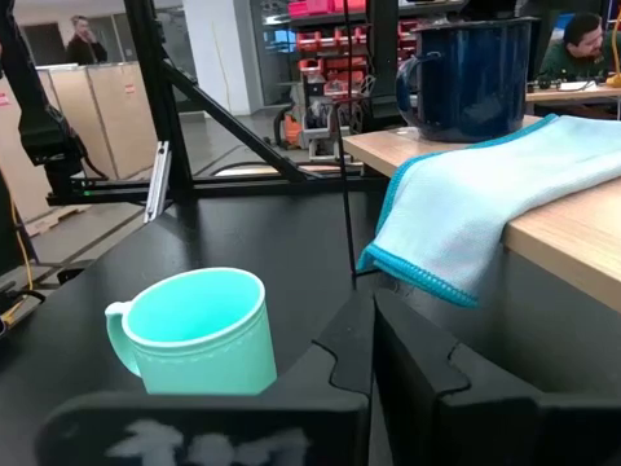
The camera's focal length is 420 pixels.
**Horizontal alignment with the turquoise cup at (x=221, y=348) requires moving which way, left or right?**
left

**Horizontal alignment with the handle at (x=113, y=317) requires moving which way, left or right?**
left

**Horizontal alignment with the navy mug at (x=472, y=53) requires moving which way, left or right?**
right

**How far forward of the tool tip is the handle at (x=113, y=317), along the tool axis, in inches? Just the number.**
6

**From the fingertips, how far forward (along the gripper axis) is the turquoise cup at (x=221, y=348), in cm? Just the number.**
10

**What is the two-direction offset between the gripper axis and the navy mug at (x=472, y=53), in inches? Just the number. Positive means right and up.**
[4, 3]

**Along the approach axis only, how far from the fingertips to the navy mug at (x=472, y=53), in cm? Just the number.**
24

